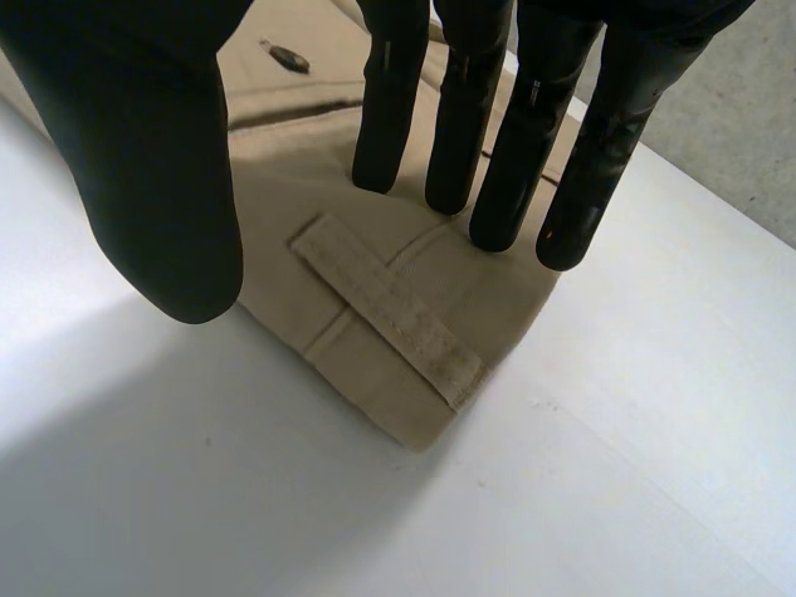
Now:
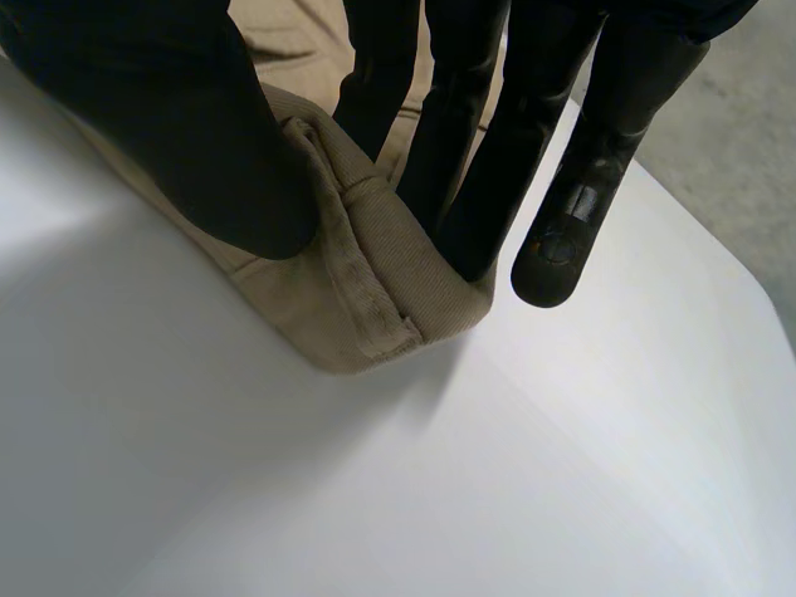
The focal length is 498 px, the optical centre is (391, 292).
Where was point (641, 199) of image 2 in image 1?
[775, 267]
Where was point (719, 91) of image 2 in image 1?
out of view
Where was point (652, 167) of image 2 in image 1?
[778, 230]
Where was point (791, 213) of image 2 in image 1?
out of view
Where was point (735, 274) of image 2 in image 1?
out of view
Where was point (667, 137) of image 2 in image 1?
[793, 197]
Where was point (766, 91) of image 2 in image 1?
out of view
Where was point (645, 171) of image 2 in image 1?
[771, 235]
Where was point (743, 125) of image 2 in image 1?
out of view
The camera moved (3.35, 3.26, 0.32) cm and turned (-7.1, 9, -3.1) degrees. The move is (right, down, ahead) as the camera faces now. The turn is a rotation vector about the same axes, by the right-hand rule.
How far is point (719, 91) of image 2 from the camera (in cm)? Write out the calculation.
In image 1: out of view, so can't triangulate
Estimated depth ~ 55.4 cm
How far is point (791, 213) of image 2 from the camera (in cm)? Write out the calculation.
In image 1: out of view, so can't triangulate
Estimated depth ~ 57.6 cm
